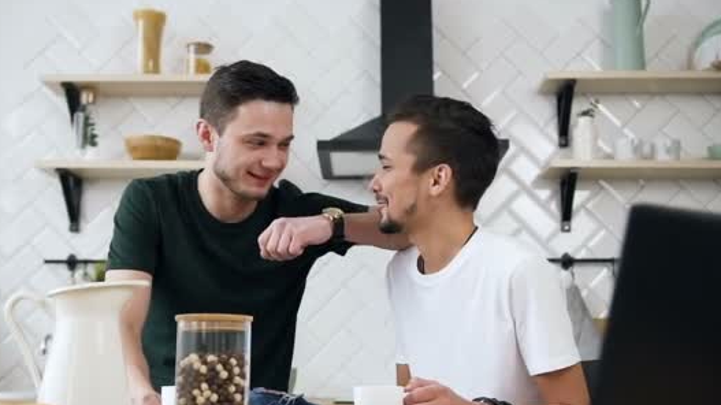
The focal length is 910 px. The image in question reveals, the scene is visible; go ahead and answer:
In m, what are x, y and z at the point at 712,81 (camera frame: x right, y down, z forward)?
(1.26, -0.43, 3.28)

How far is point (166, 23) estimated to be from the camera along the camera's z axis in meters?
3.44

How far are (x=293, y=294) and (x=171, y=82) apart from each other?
4.57 feet

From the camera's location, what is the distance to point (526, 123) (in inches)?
133

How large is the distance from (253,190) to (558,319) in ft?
2.68

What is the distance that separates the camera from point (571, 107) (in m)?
3.35

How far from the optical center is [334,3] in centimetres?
346

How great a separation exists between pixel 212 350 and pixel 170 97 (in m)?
2.48

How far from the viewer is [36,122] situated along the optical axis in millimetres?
3423

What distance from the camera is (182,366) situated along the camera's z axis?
108 centimetres

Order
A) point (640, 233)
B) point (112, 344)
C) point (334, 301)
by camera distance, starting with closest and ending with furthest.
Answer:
point (640, 233) < point (112, 344) < point (334, 301)

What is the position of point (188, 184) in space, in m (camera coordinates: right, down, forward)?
(-0.41, -0.04, 2.16)

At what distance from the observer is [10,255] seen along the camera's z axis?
335cm

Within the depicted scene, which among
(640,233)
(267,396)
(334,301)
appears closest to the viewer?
(640,233)

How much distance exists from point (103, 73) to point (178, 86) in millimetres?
328

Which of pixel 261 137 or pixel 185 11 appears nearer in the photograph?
pixel 261 137

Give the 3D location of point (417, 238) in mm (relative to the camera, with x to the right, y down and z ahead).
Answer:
(120, 76, 1906)

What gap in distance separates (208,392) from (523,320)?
728 mm

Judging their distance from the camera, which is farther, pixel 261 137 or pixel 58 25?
pixel 58 25

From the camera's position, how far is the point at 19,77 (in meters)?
3.45

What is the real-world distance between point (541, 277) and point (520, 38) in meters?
1.98

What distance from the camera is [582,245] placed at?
3324 mm

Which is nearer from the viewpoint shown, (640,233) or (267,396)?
(640,233)
